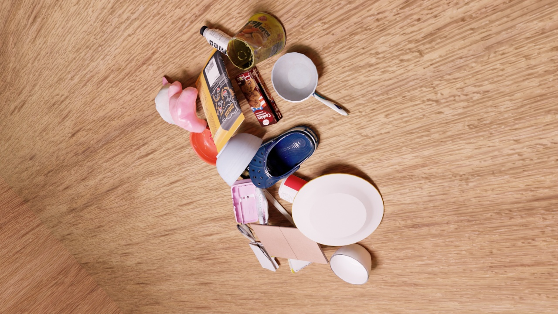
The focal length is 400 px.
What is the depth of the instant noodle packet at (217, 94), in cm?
99.0
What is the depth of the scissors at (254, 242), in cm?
128.4
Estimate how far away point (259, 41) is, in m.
0.799
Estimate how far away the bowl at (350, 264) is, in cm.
111.8
